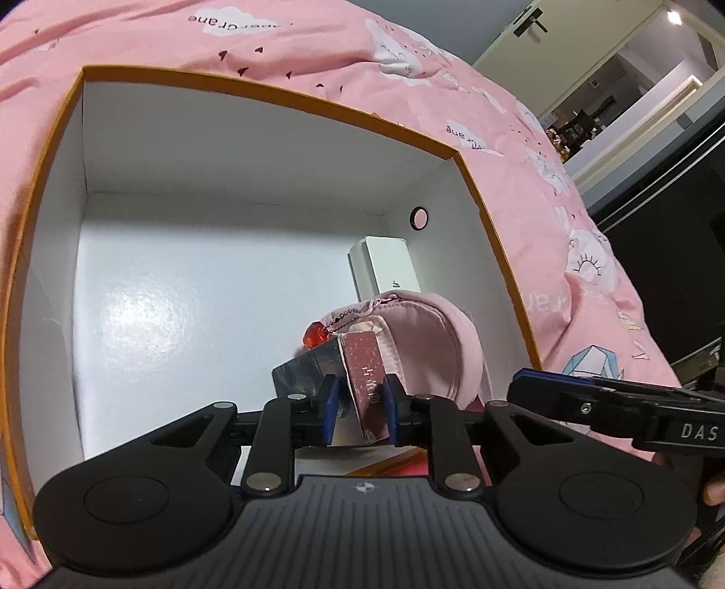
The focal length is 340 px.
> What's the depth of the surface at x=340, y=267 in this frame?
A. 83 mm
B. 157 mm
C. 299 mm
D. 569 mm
C.
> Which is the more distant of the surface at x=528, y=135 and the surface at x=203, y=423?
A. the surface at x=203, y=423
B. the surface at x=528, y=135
B.
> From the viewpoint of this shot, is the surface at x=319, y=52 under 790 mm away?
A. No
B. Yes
B.
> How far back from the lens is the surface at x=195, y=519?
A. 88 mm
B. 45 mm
B.
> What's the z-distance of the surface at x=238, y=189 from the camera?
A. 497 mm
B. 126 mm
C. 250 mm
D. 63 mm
C.
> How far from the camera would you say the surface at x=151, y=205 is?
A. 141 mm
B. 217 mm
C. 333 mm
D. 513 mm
B.
